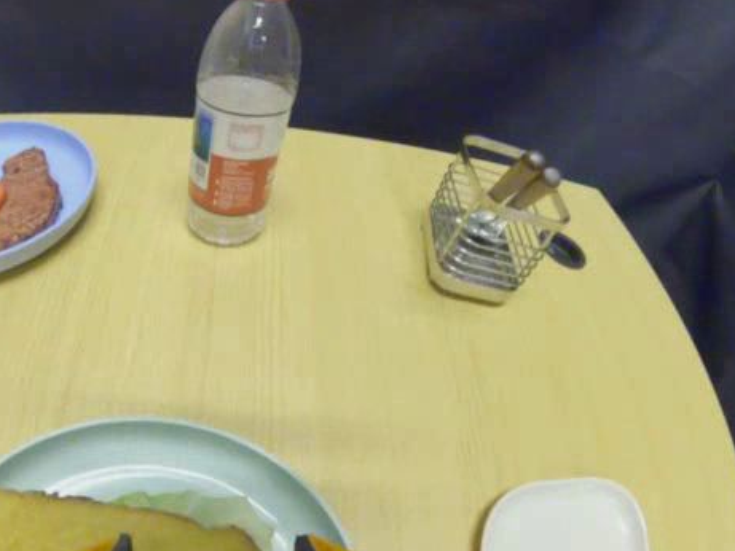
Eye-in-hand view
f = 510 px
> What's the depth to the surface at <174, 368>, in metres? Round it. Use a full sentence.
The distance from the camera to the surface at <174, 368> is 0.29 m.
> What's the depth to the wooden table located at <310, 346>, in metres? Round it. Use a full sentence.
The distance from the camera to the wooden table located at <310, 346> is 0.33 m.
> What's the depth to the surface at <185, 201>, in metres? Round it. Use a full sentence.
The distance from the camera to the surface at <185, 201> is 0.41 m.
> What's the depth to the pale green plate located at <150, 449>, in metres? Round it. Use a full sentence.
The distance from the camera to the pale green plate located at <150, 449> is 0.23 m.
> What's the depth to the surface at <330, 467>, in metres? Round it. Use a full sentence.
The distance from the camera to the surface at <330, 467> is 0.27 m.
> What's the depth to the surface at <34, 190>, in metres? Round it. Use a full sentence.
The distance from the camera to the surface at <34, 190> is 0.34 m.
